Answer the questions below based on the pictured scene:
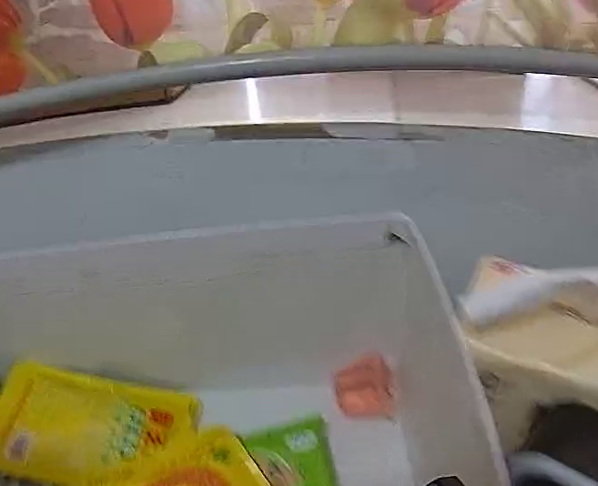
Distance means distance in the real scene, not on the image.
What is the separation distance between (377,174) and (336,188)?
3.4 cm

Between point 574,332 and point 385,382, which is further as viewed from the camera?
point 385,382

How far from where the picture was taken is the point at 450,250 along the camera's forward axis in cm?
44.3

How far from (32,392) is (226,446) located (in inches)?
5.31

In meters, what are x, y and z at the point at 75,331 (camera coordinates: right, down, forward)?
(-0.138, 0.054, 0.323)

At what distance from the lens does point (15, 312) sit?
0.32m

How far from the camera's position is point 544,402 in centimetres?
25.9

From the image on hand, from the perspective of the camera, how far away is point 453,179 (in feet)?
1.38

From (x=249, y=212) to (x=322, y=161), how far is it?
2.96 inches

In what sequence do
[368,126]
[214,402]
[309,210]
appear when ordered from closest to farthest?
[214,402]
[368,126]
[309,210]

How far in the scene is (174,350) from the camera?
1.089 feet

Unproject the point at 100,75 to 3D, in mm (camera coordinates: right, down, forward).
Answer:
(-144, -132, 394)

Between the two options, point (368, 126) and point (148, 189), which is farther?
point (148, 189)

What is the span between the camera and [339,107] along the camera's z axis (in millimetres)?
446

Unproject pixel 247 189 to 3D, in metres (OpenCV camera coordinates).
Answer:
(-0.041, -0.043, 0.448)

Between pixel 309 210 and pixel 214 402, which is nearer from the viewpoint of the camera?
pixel 214 402

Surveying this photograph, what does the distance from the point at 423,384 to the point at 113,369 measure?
0.643 feet

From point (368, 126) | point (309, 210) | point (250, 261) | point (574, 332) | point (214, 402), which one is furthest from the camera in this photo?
point (309, 210)

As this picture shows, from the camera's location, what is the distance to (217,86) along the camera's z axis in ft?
1.72

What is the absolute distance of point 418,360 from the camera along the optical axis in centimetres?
27.8

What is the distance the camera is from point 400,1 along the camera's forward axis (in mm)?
365

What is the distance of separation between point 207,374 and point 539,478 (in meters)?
0.21

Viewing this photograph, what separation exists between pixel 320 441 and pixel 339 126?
233 millimetres
